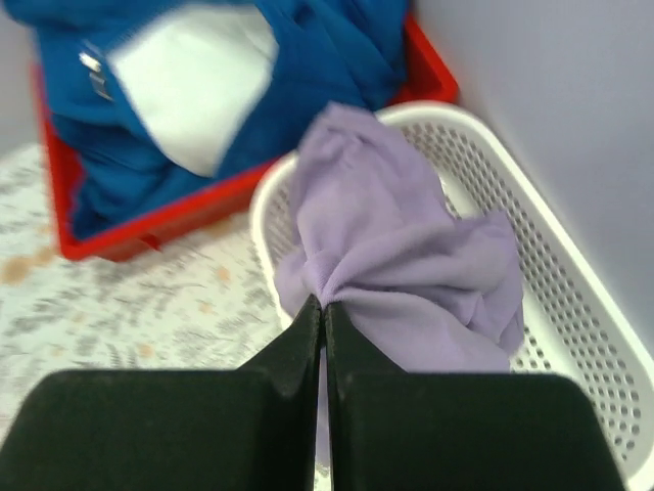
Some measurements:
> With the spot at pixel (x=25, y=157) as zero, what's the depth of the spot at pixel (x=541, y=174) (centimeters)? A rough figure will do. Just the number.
-21
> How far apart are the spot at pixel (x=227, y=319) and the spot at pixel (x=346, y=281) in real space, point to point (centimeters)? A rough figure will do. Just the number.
31
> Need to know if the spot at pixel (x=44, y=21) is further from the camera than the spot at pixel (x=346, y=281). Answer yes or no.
yes
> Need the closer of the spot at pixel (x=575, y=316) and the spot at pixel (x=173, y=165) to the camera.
spot at pixel (x=575, y=316)
